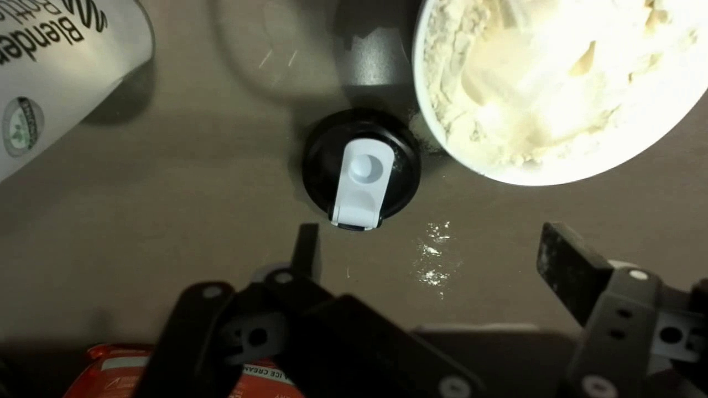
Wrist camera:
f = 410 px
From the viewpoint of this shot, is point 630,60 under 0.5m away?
Yes.
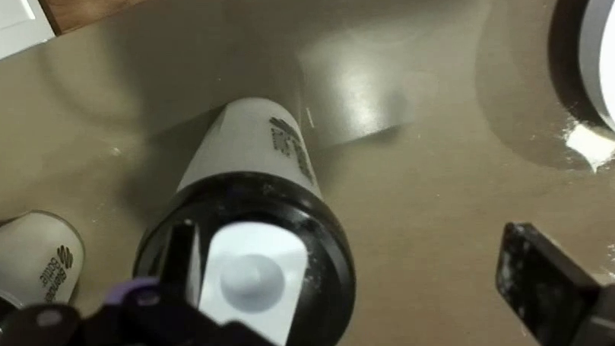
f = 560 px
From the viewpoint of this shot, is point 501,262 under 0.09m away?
No.
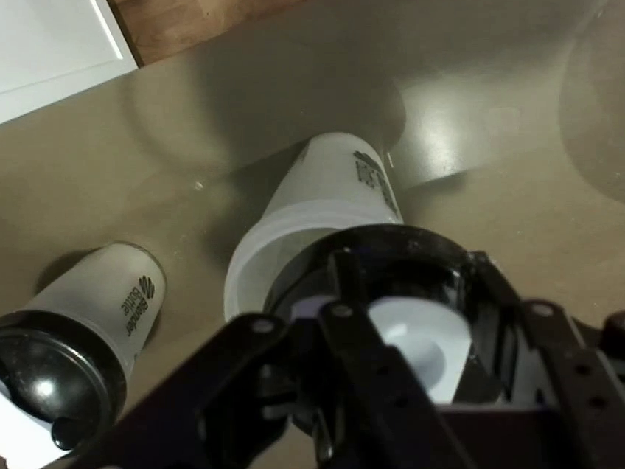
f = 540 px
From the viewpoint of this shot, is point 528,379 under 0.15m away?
Yes.
